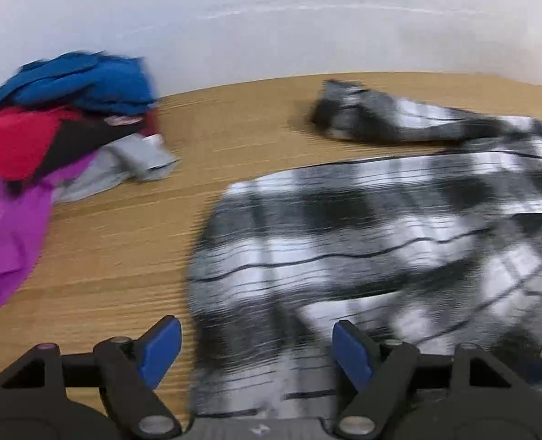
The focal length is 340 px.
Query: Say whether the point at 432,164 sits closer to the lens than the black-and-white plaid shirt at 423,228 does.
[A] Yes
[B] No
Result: B
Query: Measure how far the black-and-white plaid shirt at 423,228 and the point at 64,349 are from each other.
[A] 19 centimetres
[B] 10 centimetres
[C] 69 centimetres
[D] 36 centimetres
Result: D
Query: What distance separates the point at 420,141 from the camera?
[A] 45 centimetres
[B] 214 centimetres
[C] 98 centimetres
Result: A
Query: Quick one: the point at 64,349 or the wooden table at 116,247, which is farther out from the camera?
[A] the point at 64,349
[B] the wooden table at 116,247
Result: B
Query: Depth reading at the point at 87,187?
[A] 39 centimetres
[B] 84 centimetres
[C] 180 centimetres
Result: A
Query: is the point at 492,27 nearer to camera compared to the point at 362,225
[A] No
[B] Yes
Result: A
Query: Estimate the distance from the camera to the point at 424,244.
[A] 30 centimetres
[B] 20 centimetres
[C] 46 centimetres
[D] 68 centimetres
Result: A
